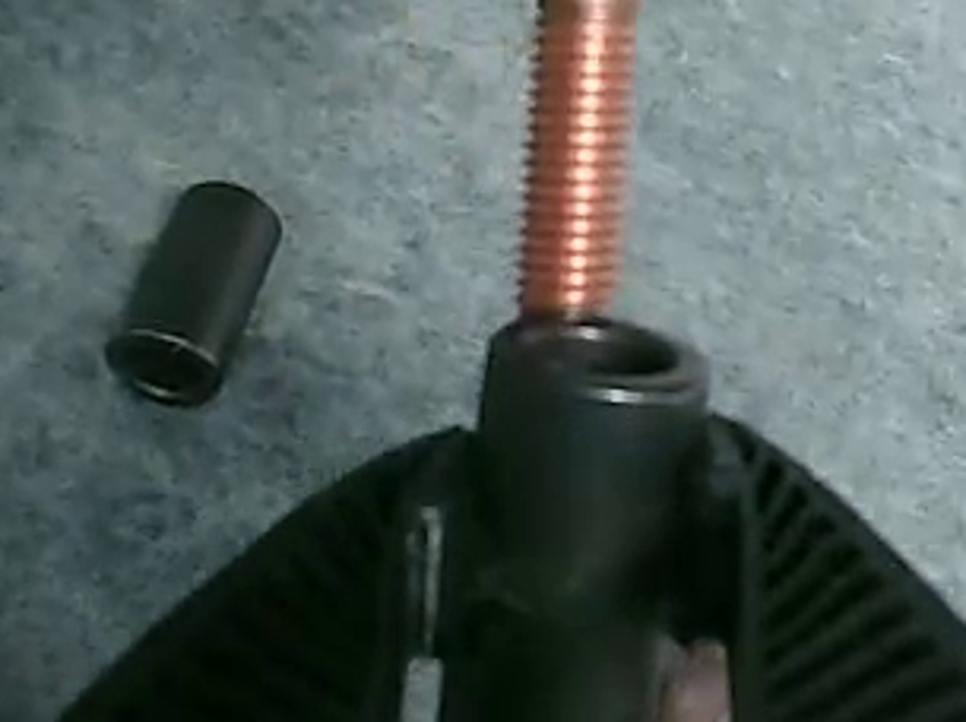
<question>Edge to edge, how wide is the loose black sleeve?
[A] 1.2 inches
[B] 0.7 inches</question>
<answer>B</answer>
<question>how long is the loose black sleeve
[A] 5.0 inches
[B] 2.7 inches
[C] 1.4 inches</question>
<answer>C</answer>
